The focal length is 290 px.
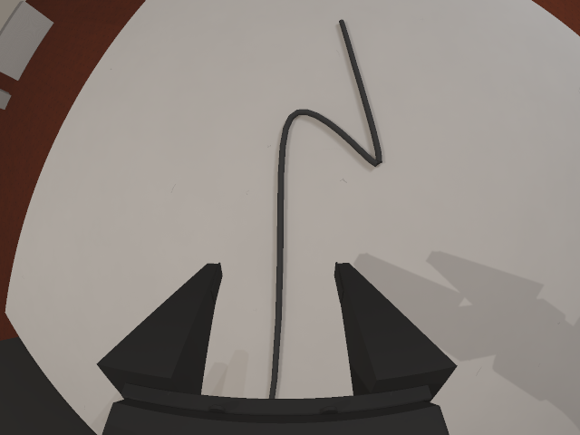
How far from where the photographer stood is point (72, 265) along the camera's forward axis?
0.954 feet

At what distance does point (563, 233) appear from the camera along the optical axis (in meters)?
0.198

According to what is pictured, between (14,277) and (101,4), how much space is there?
204.1cm

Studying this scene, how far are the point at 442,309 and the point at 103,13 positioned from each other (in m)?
2.224

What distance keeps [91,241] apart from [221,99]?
0.222m

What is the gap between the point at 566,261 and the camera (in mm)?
195

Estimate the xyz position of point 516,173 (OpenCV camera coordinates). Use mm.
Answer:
(214, -42, 214)

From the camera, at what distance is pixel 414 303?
8.77 inches

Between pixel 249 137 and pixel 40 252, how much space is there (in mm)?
348

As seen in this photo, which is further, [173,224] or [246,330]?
[173,224]

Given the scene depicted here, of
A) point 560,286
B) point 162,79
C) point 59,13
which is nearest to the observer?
point 560,286

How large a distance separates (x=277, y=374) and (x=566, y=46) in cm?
52.2

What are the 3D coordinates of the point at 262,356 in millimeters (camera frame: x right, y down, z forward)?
(-25, 126, 241)

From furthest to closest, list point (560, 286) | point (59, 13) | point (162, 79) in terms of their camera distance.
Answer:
point (59, 13)
point (162, 79)
point (560, 286)

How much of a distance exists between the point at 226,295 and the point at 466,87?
306 mm

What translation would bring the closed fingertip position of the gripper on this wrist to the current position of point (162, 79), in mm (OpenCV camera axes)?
(-142, -188, 139)

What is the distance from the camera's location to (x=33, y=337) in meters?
0.301

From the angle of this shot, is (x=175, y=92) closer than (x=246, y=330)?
No

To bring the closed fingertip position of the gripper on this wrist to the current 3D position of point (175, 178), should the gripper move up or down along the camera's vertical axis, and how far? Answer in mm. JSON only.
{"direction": "up", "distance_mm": 65}

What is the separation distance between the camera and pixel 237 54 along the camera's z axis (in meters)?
0.274

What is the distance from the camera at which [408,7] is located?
246mm

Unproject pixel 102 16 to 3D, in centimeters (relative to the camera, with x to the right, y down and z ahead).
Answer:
(-120.8, -129.6, 127.6)

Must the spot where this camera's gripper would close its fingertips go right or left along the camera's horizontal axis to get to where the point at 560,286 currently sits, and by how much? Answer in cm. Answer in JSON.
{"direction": "right", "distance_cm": 27.7}

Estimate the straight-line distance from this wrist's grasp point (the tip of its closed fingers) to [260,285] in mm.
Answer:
104

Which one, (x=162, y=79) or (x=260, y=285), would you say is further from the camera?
(x=162, y=79)

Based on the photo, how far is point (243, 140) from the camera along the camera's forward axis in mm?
262

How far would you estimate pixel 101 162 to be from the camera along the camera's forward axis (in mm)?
294
